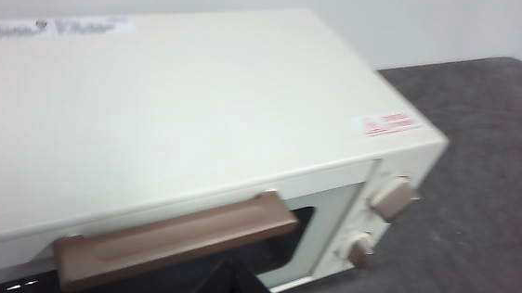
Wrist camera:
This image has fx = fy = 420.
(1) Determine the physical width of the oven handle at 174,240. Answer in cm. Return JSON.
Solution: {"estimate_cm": 2.5}
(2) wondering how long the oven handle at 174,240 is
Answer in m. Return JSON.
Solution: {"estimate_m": 0.132}
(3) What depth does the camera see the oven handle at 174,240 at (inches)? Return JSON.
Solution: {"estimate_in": 9.0}
